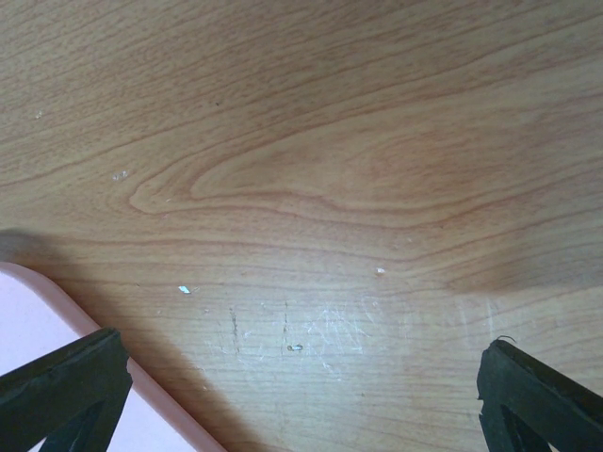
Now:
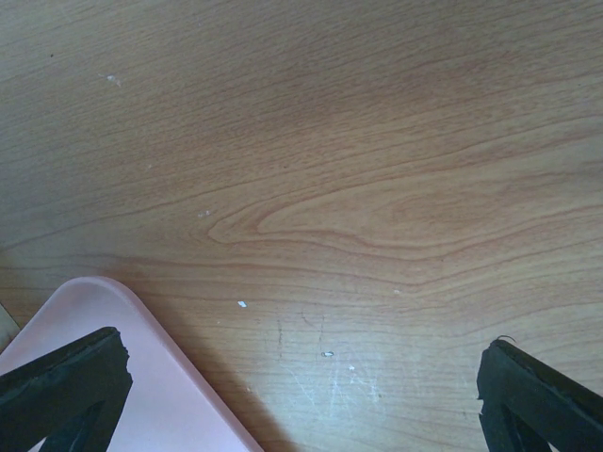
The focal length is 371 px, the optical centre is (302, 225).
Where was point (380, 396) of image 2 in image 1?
[363, 396]
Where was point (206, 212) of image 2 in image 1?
[123, 173]
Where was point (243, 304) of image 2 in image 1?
[185, 290]
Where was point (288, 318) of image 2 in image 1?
[243, 306]
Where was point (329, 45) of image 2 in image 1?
out of view
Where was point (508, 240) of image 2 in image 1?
[537, 196]
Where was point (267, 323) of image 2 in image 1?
[217, 312]
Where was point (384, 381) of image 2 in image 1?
[368, 379]
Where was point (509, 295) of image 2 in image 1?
[534, 271]
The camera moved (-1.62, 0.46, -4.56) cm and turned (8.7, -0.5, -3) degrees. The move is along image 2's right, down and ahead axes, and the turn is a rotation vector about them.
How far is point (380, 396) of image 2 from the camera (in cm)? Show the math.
In image 1: (363, 396)
Lens distortion: small
Without the rotation = (363, 396) rotated by (-8.7, 0.5, 3) degrees = (361, 474)
Disparity in y = 474 - 396 = 78 px
Pixels from centre = 474 - 225 = 249 px
Depth = (focal length · move down - pixels from centre · move ahead) / disparity = (371 · 0.46 - 249 · (-4.56)) / 78 = (170.66 - (-1135.44)) / 78 = 1306.1 / 78 = 16.7 cm
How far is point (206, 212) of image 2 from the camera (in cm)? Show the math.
In image 1: (123, 173)
Lens distortion: small
Without the rotation = (123, 173) rotated by (-8.7, 0.5, 3) degrees = (130, 221)
Disparity in x = 130 - 206 = -76 px
Pixels from centre = 130 - 302 = -172 px
Depth = (focal length · move right - pixels from centre · move ahead) / disparity = (371 · (-1.62) - (-172) · (-4.56)) / (-76) = (-601.02 - 784.32) / (-76) = -1385.34 / (-76) = 18.2 cm
